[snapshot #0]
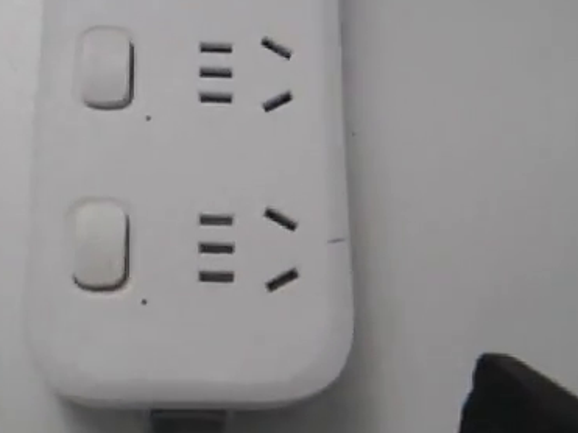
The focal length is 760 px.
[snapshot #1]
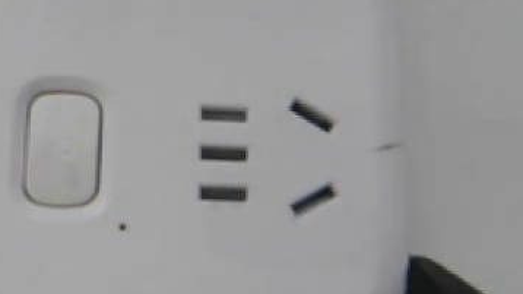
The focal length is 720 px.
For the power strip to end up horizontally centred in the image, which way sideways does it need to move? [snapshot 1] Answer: Right.
